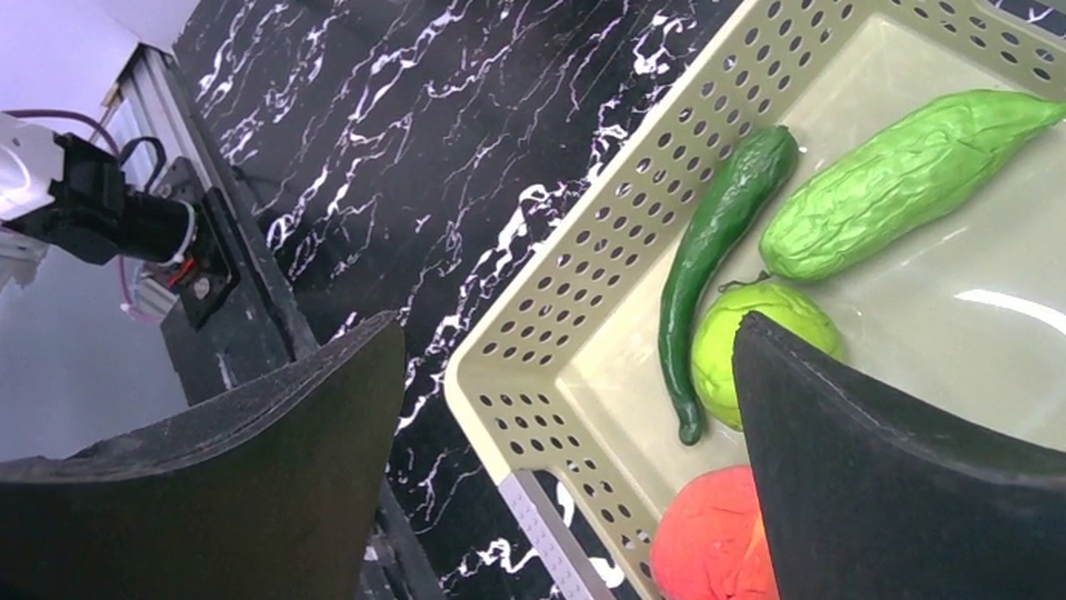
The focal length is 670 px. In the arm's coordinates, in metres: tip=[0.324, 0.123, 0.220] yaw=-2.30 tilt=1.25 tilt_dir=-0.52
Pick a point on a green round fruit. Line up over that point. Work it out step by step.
Green round fruit: at (754, 296)
Spot straight below the gripper: (794, 392)
Gap right in the image ~ 0.001 m
Gap up in the image ~ 0.035 m
Image right, in the arm's axes = (cos(yaw), sin(yaw)) = (cos(-2.30), sin(-2.30)) = (-0.666, -0.746)
Image up, in the arm's axes = (-sin(yaw), cos(yaw)) = (0.746, -0.666)
Move = gap right * image right + gap up * image up = 0.001 * (-0.666, -0.746) + 0.035 * (0.746, -0.666) = (0.025, -0.024) m
Target = tip + move = (0.324, 0.123) + (0.025, -0.024) = (0.349, 0.099) m
Distance to move = sqrt(0.025**2 + (-0.024)**2) = 0.035 m
Lined up already (within 0.02 m)? 0.035 >= 0.02, so no
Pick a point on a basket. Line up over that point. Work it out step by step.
Basket: at (1029, 308)
Spot straight below the gripper: (794, 392)
Gap right in the image ~ 0.100 m
Gap up in the image ~ 0.028 m
Image right, in the arm's axes = (cos(yaw), sin(yaw)) = (cos(-2.30), sin(-2.30)) = (-0.666, -0.746)
Image up, in the arm's axes = (-sin(yaw), cos(yaw)) = (0.746, -0.666)
Move = gap right * image right + gap up * image up = 0.100 * (-0.666, -0.746) + 0.028 * (0.746, -0.666) = (-0.046, -0.093) m
Target = tip + move = (0.324, 0.123) + (-0.046, -0.093) = (0.278, 0.030) m
Distance to move = sqrt((-0.046)**2 + (-0.093)**2) = 0.104 m
Lined up already (within 0.02 m)? 0.104 >= 0.02, so no
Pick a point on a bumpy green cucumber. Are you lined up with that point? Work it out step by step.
Bumpy green cucumber: at (912, 173)
Spot straight below the gripper: (794, 392)
Gap right in the image ~ 0.068 m
Gap up in the image ~ 0.080 m
Image right, in the arm's axes = (cos(yaw), sin(yaw)) = (cos(-2.30), sin(-2.30)) = (-0.666, -0.746)
Image up, in the arm's axes = (-sin(yaw), cos(yaw)) = (0.746, -0.666)
Move = gap right * image right + gap up * image up = 0.068 * (-0.666, -0.746) + 0.080 * (0.746, -0.666) = (0.014, -0.104) m
Target = tip + move = (0.324, 0.123) + (0.014, -0.104) = (0.338, 0.019) m
Distance to move = sqrt(0.014**2 + (-0.104)**2) = 0.105 m
Lined up (within 0.02 m)? 0.105 >= 0.02, so no
